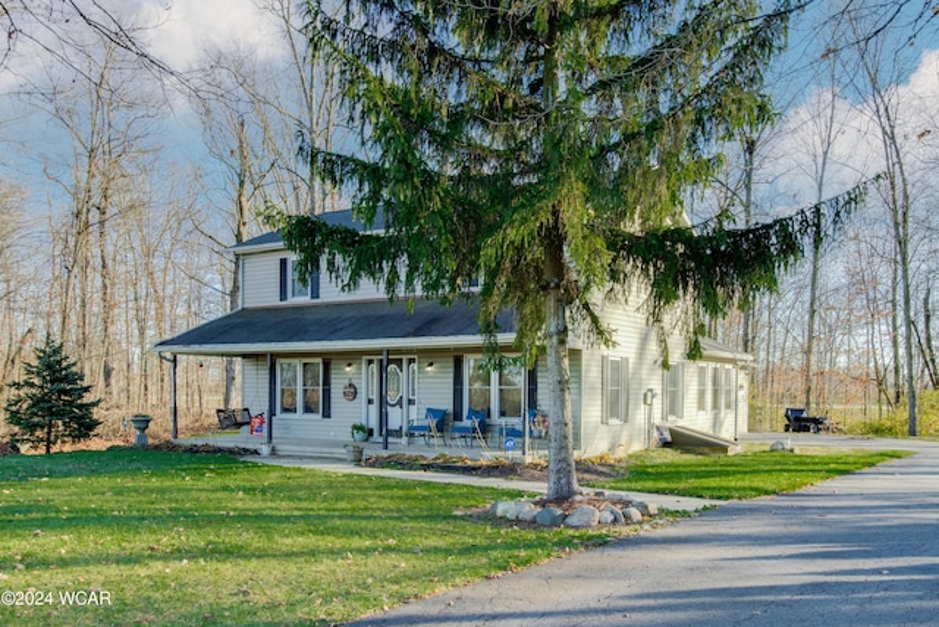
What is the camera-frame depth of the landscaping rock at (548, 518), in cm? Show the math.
Edge pixels: (535, 516), (565, 516)
Physical span across the line of sight ≈ 35.0 cm
Span in pixels = 565 - 535 = 30 px
Focal length ≈ 720 px
Depth = focal length * physical span / span in pixels = 720 * 35.0 / 30 = 840.0 cm
